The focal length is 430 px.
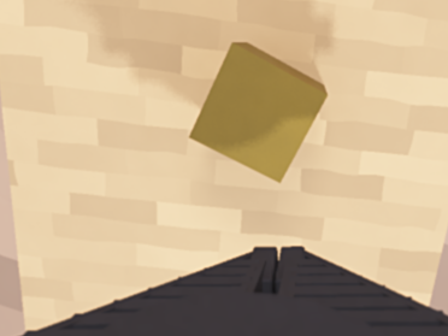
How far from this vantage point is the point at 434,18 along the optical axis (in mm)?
223

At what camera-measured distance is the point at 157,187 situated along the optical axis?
0.282m

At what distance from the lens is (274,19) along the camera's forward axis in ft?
0.789

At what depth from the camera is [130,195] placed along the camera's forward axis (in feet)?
0.942

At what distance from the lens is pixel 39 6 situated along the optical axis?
264 millimetres
